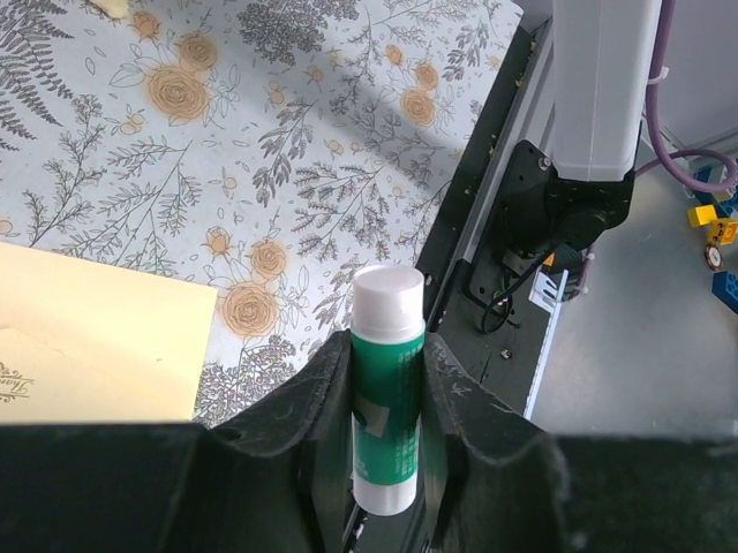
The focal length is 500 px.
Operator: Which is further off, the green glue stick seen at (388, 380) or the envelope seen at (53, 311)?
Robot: The envelope.
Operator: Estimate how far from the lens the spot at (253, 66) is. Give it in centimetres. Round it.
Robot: Roughly 41 cm.
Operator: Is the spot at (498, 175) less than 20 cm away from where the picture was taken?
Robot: No.
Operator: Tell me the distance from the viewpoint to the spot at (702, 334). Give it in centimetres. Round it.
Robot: Roughly 62 cm.
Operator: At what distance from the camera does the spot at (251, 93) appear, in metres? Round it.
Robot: Roughly 0.41 m.
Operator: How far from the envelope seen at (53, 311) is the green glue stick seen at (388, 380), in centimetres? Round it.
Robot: Roughly 27 cm.
